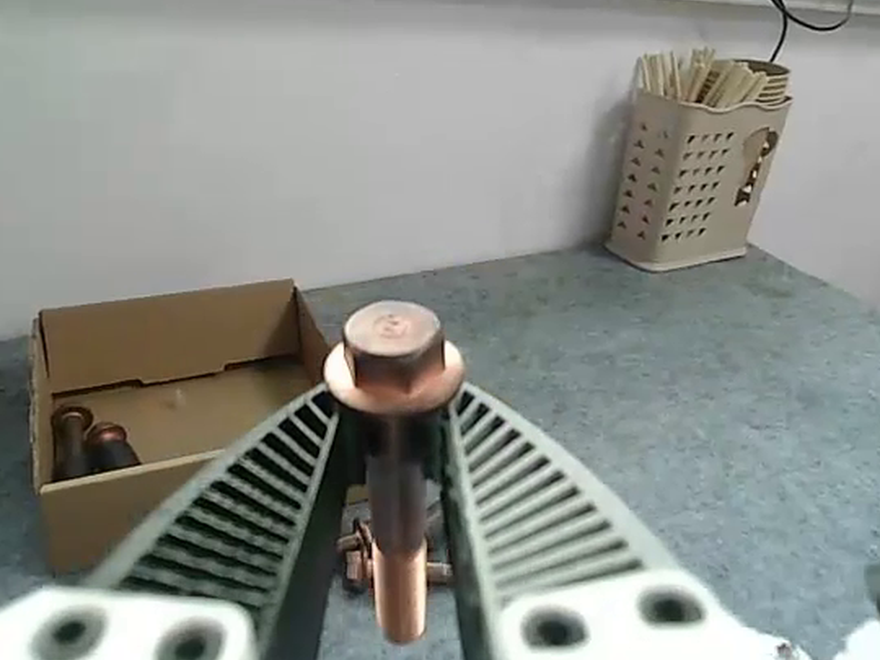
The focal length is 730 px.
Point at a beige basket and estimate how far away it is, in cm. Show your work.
Location: (698, 162)
Opposite edges: (680, 266), (710, 109)
Apparent size = sqrt((710 - 680)^2 + (266 - 109)^2) = 160 px
True size: about 15.3 cm
Depth = focal length * true size / apparent size = 730 * 15.3 / 160 = 69.8 cm
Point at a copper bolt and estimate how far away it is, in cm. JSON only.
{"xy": [393, 372], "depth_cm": 11.3}
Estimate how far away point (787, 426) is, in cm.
48.9
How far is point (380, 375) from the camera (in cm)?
11.3
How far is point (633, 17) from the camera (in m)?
0.632
